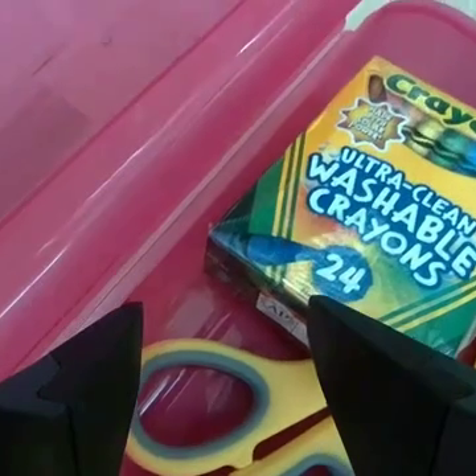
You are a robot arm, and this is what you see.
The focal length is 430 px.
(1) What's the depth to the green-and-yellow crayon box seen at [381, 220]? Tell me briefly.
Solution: Around 12.5 centimetres.
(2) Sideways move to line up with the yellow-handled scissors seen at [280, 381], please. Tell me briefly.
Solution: Roughly 2.0 centimetres right.
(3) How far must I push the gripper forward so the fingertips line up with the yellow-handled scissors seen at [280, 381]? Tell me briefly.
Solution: 1.2 centimetres ahead.
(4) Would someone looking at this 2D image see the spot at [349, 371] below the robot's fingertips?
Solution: Yes.
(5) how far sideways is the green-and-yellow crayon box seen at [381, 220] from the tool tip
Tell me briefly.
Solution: Should be 4.8 centimetres right.
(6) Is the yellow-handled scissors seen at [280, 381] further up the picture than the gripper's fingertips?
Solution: No.
